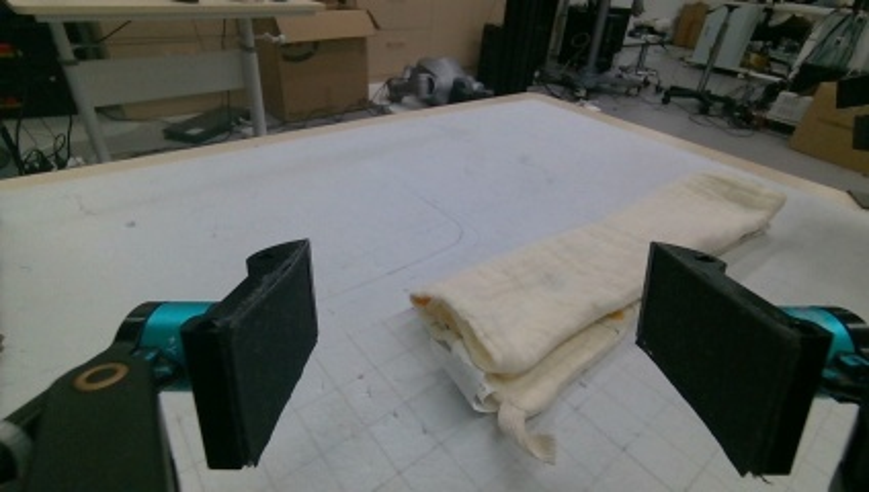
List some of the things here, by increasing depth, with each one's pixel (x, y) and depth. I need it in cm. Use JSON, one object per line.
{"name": "folded cream towel", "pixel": [531, 318], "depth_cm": 22.0}
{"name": "white table", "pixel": [388, 208], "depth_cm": 33.7}
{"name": "white table", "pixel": [95, 85], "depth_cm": 148.6}
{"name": "brown cardboard box", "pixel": [322, 66], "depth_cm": 231.4}
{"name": "brown cardboard box", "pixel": [824, 132], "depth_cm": 247.2}
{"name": "office chair", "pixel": [638, 70], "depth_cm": 375.3}
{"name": "brown cardboard box", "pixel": [691, 19], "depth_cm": 403.6}

